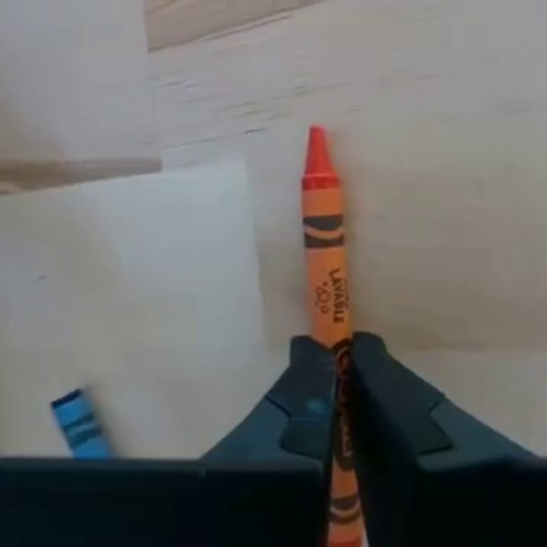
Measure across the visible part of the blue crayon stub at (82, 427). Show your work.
Real size ≈ 1.2 cm
Edges: (63, 437), (101, 419)
Size in the image = √((101 - 63)² + (437 - 419)²) = 42 px
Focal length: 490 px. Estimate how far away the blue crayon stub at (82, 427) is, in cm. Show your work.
Depth = focal length × real size / size in the image = 490 × 1.2 / 42 = 14.0 cm
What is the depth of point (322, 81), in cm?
9.9
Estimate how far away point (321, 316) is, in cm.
10.0
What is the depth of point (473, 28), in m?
0.090
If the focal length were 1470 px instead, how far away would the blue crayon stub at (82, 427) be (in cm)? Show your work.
Depth = focal length × real size / size in the image = 1470 × 1.2 / 42 = 42.0 cm
